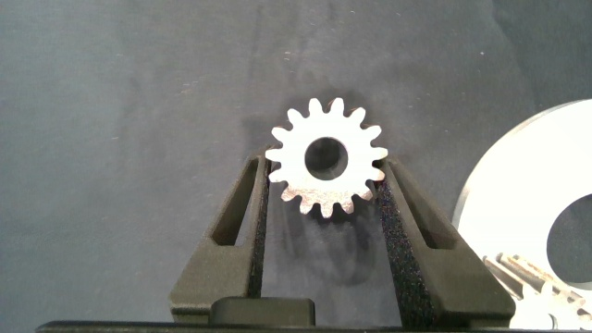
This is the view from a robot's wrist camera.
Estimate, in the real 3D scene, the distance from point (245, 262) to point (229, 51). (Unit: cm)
Approximately 10.7 cm.
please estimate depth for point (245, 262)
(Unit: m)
Depth: 0.072 m.
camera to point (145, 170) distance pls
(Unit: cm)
Point (145, 170) sits about 15.1 cm away.
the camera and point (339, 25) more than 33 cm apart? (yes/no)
No
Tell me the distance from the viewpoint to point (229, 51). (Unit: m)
That's 0.143 m.
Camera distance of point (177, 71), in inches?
Looks like 5.7 in.
